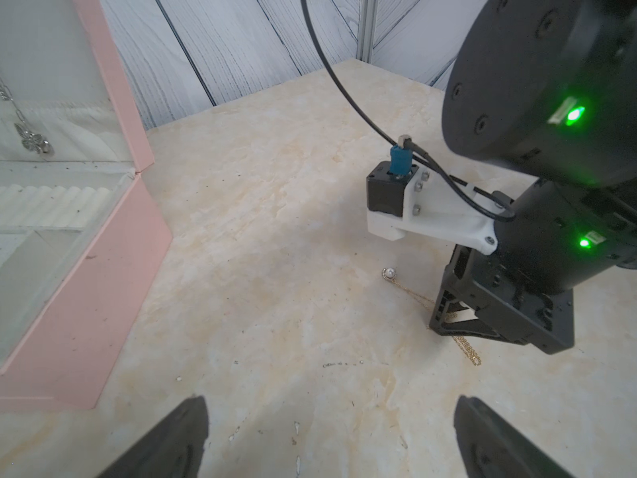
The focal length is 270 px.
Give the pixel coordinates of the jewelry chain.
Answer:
(469,350)

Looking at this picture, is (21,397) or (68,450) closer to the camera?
(21,397)

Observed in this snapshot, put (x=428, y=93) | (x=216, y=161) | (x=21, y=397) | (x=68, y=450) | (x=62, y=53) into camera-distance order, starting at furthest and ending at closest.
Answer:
(x=428, y=93) → (x=216, y=161) → (x=62, y=53) → (x=68, y=450) → (x=21, y=397)

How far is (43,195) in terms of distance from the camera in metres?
0.227

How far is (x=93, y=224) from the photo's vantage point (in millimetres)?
201

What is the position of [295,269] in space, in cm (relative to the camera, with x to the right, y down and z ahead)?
(-2.3, 3.1, 27.6)

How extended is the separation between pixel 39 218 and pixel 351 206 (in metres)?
0.289

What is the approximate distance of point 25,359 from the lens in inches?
5.74

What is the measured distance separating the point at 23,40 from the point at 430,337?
373mm

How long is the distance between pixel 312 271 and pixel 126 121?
0.650 ft

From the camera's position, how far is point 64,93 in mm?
216

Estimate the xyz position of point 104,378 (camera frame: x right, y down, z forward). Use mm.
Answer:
(-161, 98, 199)

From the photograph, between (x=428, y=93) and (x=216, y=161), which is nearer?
(x=216, y=161)

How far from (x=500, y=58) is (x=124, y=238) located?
0.266m

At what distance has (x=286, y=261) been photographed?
28.2 cm

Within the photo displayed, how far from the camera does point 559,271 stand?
140 mm

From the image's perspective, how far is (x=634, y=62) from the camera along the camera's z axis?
0.234 feet

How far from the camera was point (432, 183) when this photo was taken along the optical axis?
0.176 m
